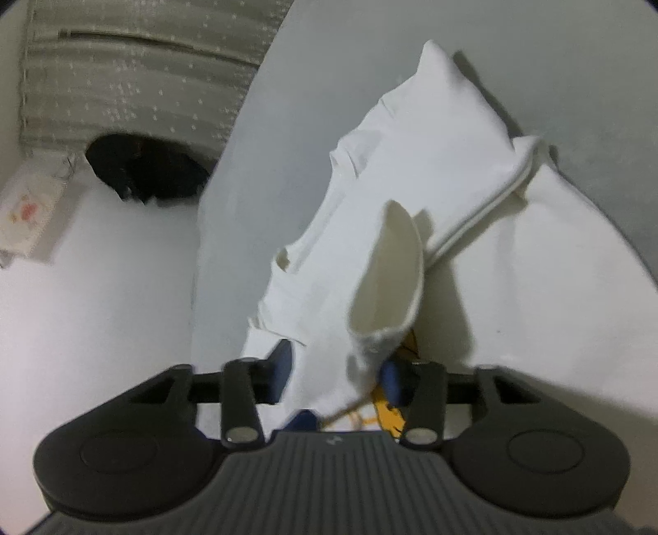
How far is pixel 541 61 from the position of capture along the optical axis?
0.119 m

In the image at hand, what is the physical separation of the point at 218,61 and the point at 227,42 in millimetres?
173

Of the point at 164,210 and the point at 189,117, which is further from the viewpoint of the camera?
the point at 164,210

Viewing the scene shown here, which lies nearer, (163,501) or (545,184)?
(163,501)

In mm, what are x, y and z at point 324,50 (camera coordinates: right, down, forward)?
(-13, -395, 438)

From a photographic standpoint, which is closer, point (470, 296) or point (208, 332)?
point (470, 296)

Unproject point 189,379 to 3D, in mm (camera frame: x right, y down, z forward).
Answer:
(-43, 32, 81)

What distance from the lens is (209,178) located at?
2342mm

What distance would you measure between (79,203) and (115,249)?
64.4 cm

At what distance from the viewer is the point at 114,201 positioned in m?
2.080

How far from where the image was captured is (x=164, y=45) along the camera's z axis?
1491 millimetres

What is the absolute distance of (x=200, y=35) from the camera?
4.985ft

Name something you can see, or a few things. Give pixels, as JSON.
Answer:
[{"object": "T-shirt", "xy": [432, 164]}]

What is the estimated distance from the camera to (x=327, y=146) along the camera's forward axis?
0.354m

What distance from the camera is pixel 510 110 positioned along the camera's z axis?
14.3cm

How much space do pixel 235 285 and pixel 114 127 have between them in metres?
2.374

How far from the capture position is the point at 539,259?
120mm

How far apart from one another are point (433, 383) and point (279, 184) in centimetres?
46.3
